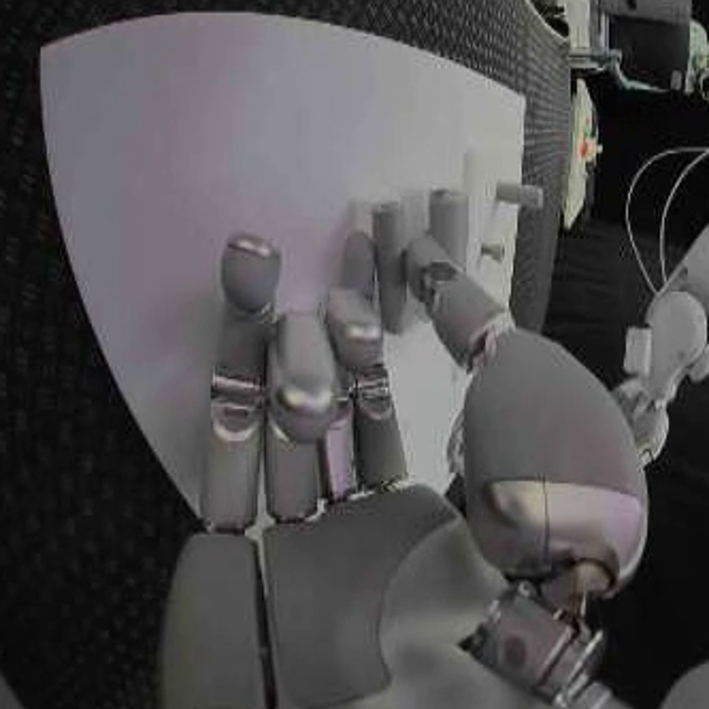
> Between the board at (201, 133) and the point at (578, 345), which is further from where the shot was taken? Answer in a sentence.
Of the point at (578, 345) and the board at (201, 133), the more distant from the viewpoint is the point at (578, 345).
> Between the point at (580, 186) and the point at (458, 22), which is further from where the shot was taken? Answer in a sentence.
Of the point at (458, 22) and the point at (580, 186), the more distant from the viewpoint is the point at (580, 186).
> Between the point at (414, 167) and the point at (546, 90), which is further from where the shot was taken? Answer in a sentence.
Of the point at (546, 90) and the point at (414, 167), the more distant from the viewpoint is the point at (546, 90).
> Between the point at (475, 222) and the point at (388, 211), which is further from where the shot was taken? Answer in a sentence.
Of the point at (388, 211) and the point at (475, 222), the more distant from the viewpoint is the point at (475, 222).
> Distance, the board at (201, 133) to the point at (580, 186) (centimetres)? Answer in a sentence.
The real-world distance between the board at (201, 133) and the point at (580, 186) is approximately 179.2 centimetres.
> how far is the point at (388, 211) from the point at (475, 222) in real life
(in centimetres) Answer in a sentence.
The segment joining the point at (475, 222) and the point at (388, 211) has a length of 12.3 centimetres.
